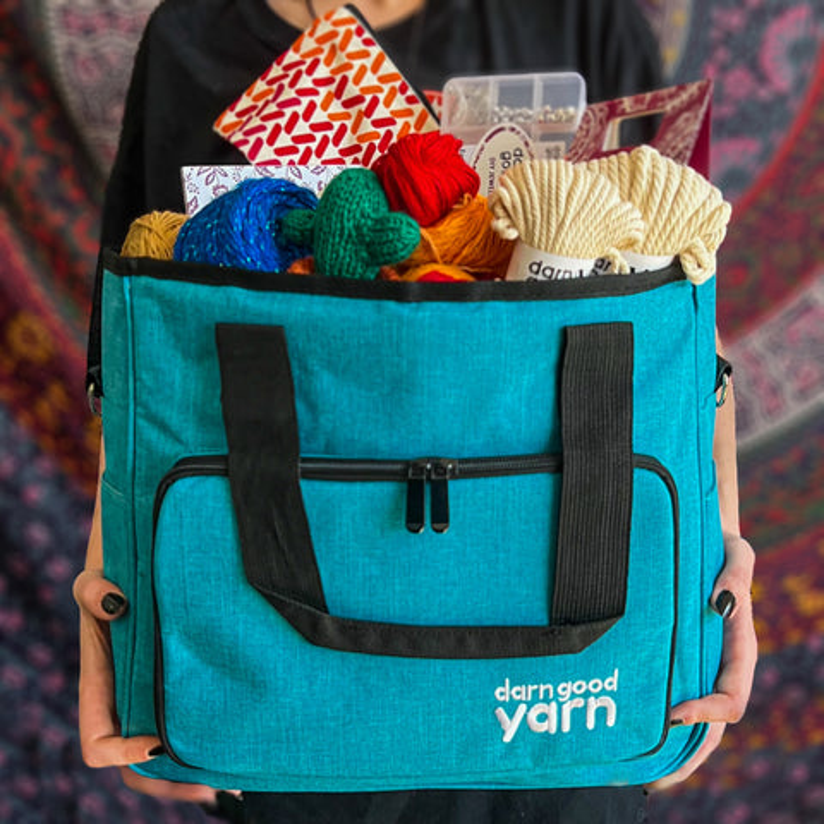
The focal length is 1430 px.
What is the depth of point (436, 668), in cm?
94.2
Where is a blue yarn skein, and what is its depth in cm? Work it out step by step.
Location: (246, 227)
Edges: (175, 251), (316, 203)
Size in pixels = sqrt((316 - 175)^2 + (251 - 203)^2) = 149 px
True size: about 9.6 cm
Depth = focal length * true size / size in pixels = 1430 * 9.6 / 149 = 92.1 cm
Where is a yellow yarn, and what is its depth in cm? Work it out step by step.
Location: (565, 212)
Edges: (496, 189), (642, 236)
Size in pixels = sqrt((642 - 496)^2 + (236 - 189)^2) = 153 px
True size: about 9.6 cm
Depth = focal length * true size / size in pixels = 1430 * 9.6 / 153 = 89.7 cm
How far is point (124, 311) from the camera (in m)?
0.921
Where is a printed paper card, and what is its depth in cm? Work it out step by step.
Location: (232, 175)
Edges: (184, 186), (344, 167)
Size in pixels = sqrt((344 - 184)^2 + (186 - 167)^2) = 161 px
True size: about 11.5 cm
Depth = focal length * true size / size in pixels = 1430 * 11.5 / 161 = 102.1 cm
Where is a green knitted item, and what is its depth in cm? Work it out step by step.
Location: (352, 227)
Edges: (282, 220), (419, 236)
Size in pixels = sqrt((419 - 282)^2 + (236 - 220)^2) = 138 px
True size: about 8.7 cm
Depth = focal length * true size / size in pixels = 1430 * 8.7 / 138 = 90.2 cm
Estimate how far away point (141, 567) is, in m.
0.964
